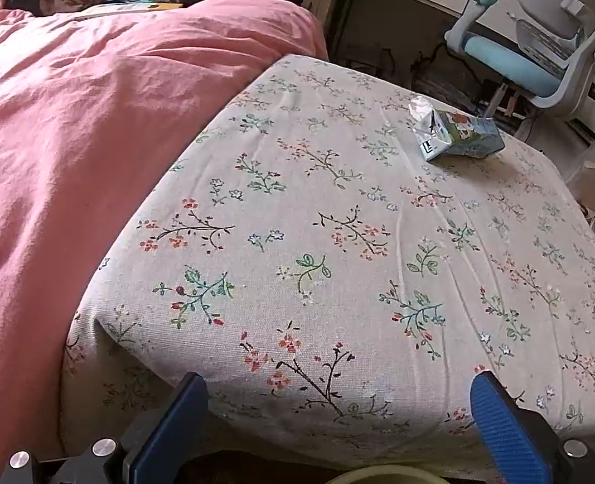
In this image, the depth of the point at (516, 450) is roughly 0.06 metres.
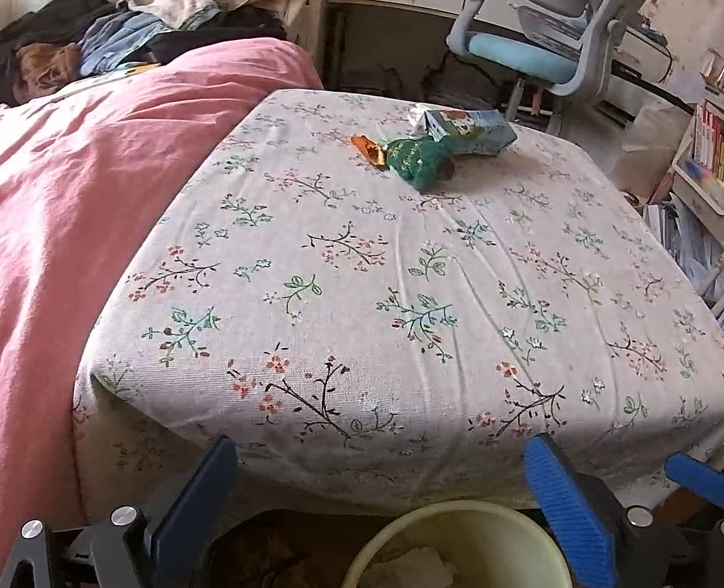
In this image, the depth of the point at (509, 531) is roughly 0.29 metres.
